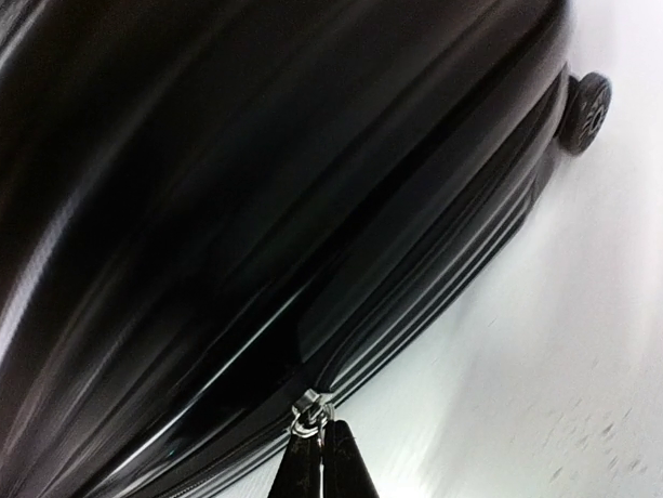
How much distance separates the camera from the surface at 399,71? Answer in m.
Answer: 0.058 m.
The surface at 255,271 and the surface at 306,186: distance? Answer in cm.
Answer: 1.8 cm.
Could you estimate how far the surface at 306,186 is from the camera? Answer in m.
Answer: 0.063 m.
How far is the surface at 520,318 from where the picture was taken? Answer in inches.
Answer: 7.0 in.
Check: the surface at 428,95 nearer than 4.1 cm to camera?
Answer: No.
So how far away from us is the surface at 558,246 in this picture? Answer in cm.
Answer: 18.2 cm.
